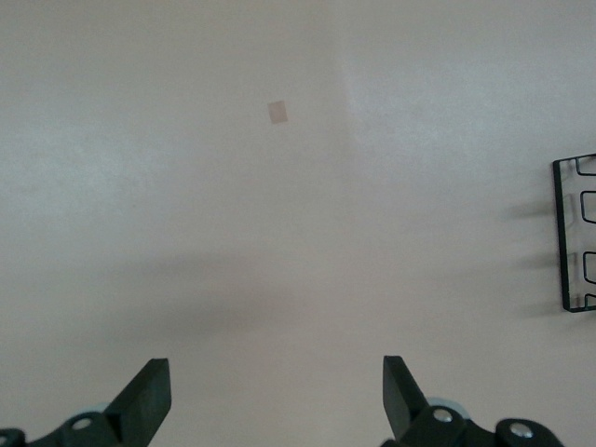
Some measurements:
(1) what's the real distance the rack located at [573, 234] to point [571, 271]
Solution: 56mm
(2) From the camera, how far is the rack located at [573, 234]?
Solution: 522mm
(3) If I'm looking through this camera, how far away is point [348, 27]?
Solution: 496mm
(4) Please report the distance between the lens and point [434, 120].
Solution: 508mm
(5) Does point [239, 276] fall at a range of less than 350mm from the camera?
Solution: nope
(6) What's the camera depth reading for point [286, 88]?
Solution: 508mm
